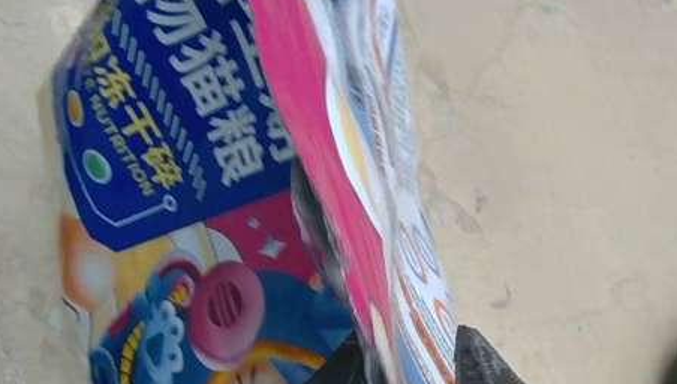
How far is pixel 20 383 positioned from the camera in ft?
1.159

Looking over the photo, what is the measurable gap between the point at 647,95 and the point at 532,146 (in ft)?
0.427

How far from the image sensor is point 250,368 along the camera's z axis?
18.5 centimetres

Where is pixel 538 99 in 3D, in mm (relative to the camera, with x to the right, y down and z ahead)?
(152, -70, 488)

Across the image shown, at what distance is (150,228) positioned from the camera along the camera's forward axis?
0.214 metres

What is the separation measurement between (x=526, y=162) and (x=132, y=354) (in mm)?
334

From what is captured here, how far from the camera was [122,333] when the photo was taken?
230 millimetres

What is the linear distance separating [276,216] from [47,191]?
0.804ft

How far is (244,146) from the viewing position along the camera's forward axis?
0.183m

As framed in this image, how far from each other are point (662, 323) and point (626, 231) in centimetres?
7.9

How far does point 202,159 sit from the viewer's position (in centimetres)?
19.4

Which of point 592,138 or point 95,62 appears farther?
point 592,138

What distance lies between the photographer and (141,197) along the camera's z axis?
0.703 feet

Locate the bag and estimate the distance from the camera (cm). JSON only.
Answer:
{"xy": [165, 132], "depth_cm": 20.2}

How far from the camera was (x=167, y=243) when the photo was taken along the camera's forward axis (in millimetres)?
209

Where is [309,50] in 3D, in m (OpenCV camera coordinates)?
(-0.005, -0.027, 0.128)

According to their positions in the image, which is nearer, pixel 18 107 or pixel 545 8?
pixel 18 107
